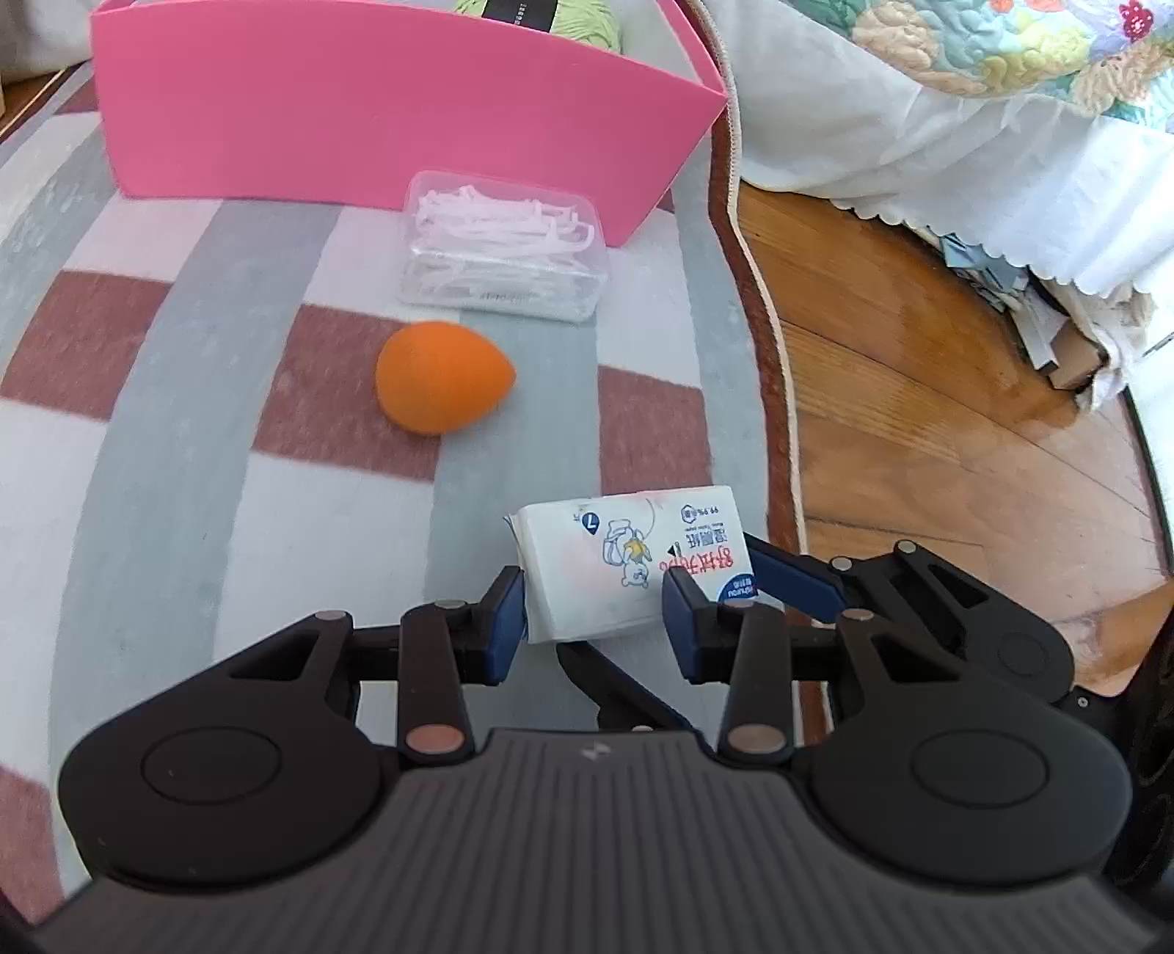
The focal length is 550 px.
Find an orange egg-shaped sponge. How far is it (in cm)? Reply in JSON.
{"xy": [439, 386], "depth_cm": 17.4}
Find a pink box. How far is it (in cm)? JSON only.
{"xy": [366, 110], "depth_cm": 17.8}
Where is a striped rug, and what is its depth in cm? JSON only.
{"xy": [147, 439], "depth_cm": 14.8}
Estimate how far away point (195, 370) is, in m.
0.166
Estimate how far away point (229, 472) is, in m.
0.159
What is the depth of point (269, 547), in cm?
15.5
